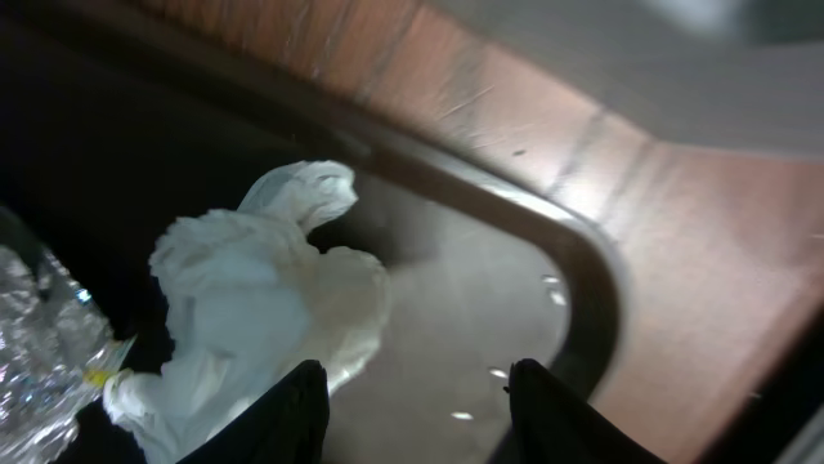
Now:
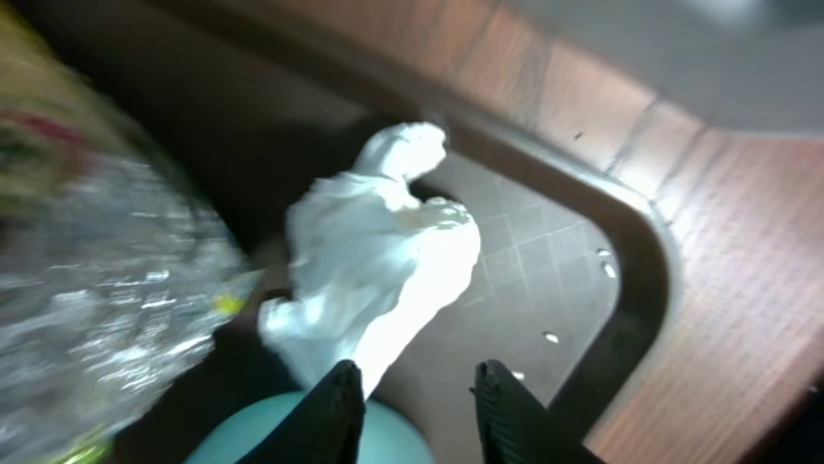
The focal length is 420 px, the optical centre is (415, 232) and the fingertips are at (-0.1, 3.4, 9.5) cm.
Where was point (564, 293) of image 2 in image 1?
[509, 325]
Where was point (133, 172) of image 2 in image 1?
out of view
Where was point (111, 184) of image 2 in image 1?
out of view
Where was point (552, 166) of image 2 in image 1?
[488, 191]
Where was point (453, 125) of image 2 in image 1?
[371, 148]
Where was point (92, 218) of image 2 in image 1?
out of view
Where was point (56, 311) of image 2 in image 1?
out of view
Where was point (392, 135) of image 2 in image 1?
[286, 176]
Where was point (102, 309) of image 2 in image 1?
out of view
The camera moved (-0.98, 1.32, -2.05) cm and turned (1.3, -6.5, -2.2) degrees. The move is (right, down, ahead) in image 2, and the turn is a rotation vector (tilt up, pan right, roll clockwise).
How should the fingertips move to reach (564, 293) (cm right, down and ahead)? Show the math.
In image 1: (509, 325)
Lens distortion: small
With the camera's turn undone = (509, 325) rotated by (-1.3, 6.5, 2.2) degrees = (557, 343)
Parallax in y = 343 - 293 = 50 px
Pixels from centre = 343 - 232 = 111 px
Depth = (focal length * move down - pixels from centre * move ahead) / parallax = (420 * 1.32 - 111 * (-2.05)) / 50 = (554.4 - (-227.55)) / 50 = 781.95 / 50 = 15.6 cm
Right of the camera = (x - centre x) * depth / focal length = (564 - 415) * 15.6 / 420 = 5.5 cm
Down from the camera = (y - centre y) * depth / focal length = (293 - 232) * 15.6 / 420 = 2.3 cm
Offset = (right, down, depth) - fingertips = (5.5, 2.3, 15.6) - (-0.1, 3.4, 9.5) = (5.6, -1.1, 6.1) cm
Between the fingers? no
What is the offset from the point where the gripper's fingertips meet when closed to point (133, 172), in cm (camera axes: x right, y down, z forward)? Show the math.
In image 1: out of view, so can't triangulate
Estimated depth: about 11.5 cm
Right of the camera = (x - centre x) * depth / focal length = (133 - 415) * 11.5 / 420 = -7.7 cm
Down from the camera = (y - centre y) * depth / focal length = (172 - 232) * 11.5 / 420 = -1.6 cm
Offset = (right, down, depth) - fingertips = (-7.7, -1.6, 11.5) - (-0.1, 3.4, 9.5) = (-7.6, -5.0, 2.0) cm
Between the fingers? no
